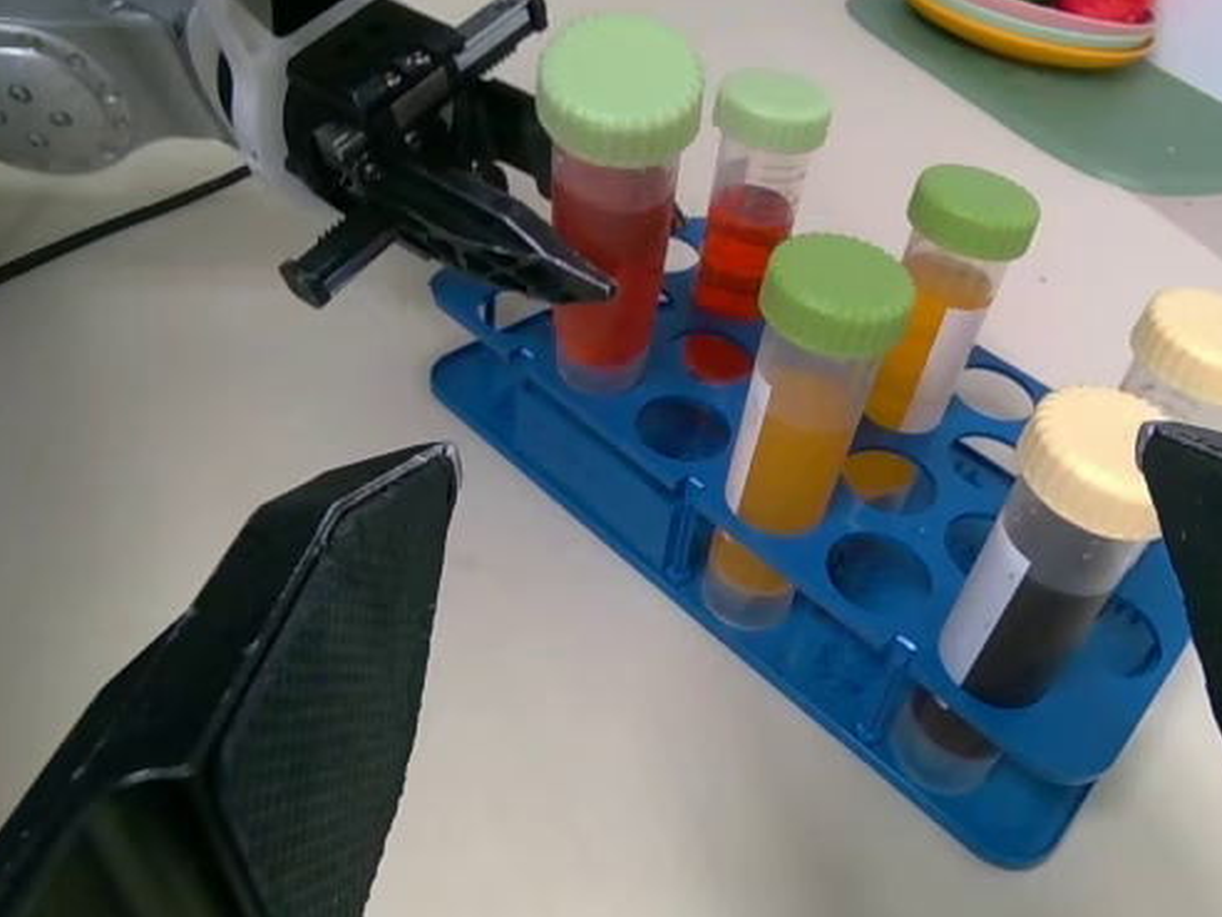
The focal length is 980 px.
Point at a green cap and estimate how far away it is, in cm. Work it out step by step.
Pixel: (617, 75)
Opposite edges: (537, 83), (700, 99)
Apparent size = √((700 - 537)² + (99 - 83)²) = 164 px
True size ≈ 3.8 cm
Distance = focal length × true size / apparent size = 980 × 3.8 / 164 = 22.7 cm
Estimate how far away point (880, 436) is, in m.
0.288
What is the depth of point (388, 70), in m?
0.258
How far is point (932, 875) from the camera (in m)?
0.231
